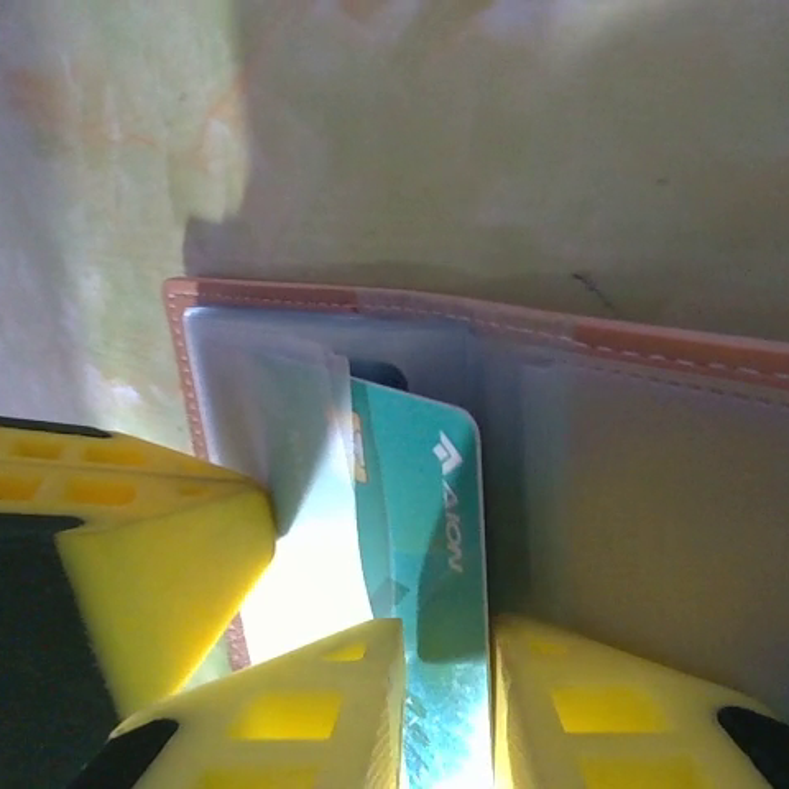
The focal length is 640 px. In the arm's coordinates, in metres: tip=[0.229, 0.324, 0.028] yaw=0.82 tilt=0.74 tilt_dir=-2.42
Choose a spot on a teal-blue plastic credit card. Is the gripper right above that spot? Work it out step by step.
Teal-blue plastic credit card: pixel (454, 493)
Going straight down, the gripper lands at: (449, 643)
Error right in the image ≈ 0.001 m
Error up in the image ≈ 0.024 m
Image right, in the arm's axes = (cos(yaw), sin(yaw)) = (cos(0.82), sin(0.82)) = (0.682, 0.731)
Image up, in the arm's axes = (-sin(yaw), cos(yaw)) = (-0.731, 0.682)
Move = error right × image right + error up × image up = 0.001 × (0.682, 0.731) + 0.024 × (-0.731, 0.682) = (-0.017, 0.017) m
Goal = tip + move = (0.229, 0.324) + (-0.017, 0.017) = (0.212, 0.341) m
Length of the move = √((-0.017)² + 0.017²) = 0.024 m
Lined up (within 0.02 m)? 0.024 ≥ 0.02, so no
